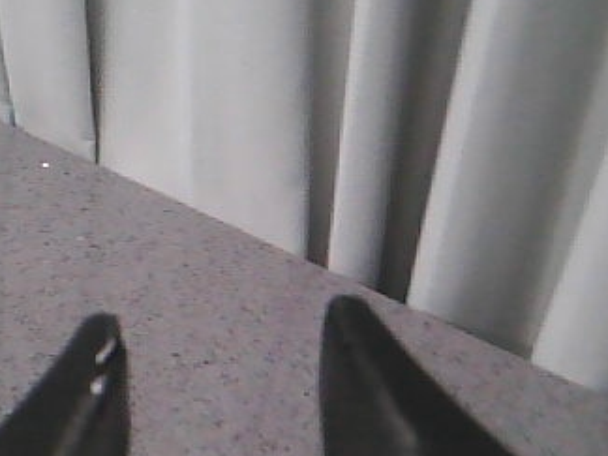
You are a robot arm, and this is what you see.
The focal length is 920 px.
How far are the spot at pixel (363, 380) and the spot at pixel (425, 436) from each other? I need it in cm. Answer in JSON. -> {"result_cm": 1.2}
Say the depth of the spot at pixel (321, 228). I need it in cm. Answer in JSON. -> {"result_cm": 66.0}
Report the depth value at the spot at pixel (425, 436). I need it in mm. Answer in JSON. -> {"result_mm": 84}
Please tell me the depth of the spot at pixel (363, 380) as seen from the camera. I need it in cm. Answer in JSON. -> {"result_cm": 9.5}
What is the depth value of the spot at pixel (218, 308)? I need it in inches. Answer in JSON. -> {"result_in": 23.5}
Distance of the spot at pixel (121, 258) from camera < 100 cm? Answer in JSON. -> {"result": true}
